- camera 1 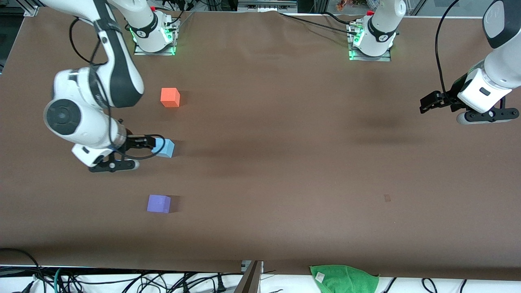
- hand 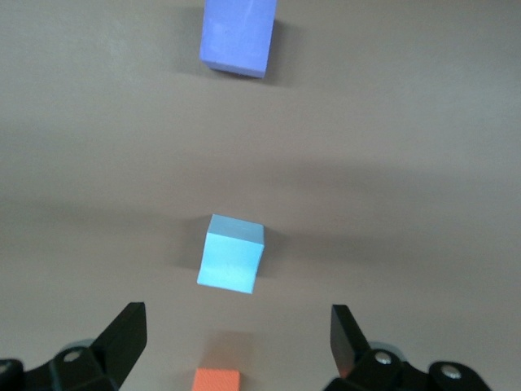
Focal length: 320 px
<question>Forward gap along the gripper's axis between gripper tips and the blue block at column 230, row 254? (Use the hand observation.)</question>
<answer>16.8 cm</answer>
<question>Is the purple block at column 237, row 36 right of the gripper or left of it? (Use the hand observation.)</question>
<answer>left</answer>
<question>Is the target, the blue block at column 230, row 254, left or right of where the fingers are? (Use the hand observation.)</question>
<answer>left</answer>
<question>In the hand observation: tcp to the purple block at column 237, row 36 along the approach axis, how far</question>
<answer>13.4 cm</answer>
